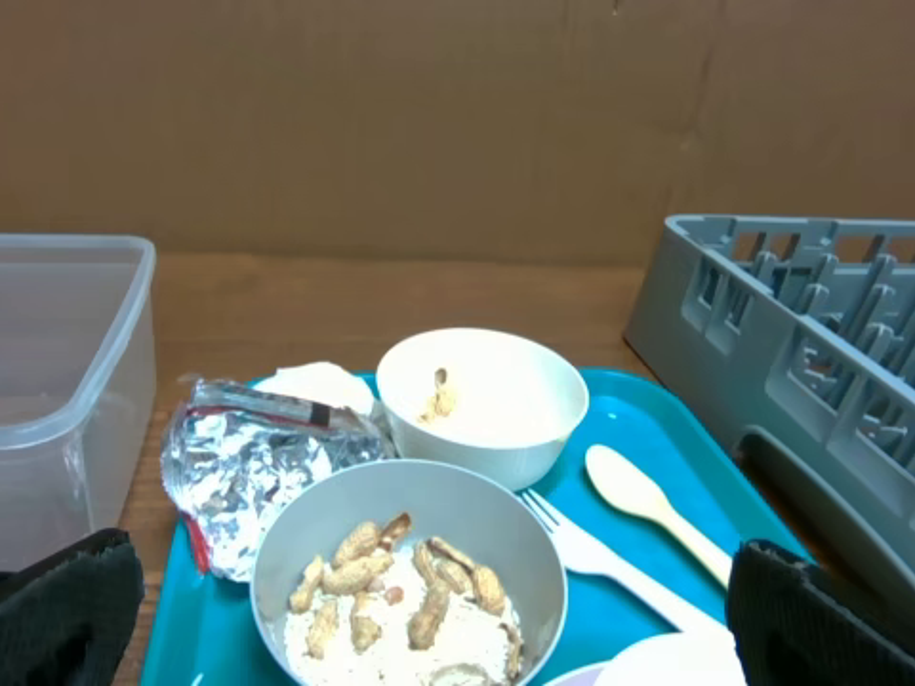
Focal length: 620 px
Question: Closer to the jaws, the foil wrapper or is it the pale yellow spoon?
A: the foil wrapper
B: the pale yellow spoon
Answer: A

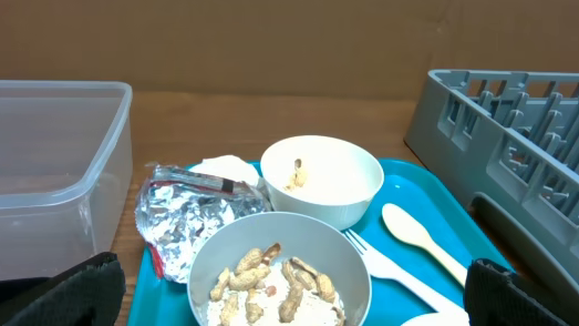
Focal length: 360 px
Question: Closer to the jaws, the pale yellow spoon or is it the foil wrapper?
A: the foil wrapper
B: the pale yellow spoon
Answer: A

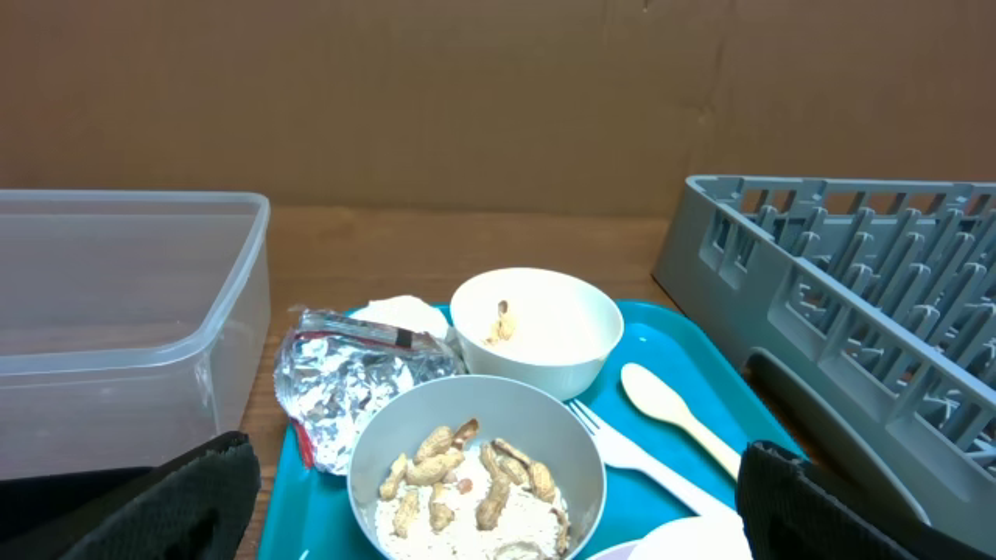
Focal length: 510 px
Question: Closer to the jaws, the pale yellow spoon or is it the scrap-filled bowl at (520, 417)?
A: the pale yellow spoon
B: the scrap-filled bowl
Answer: B

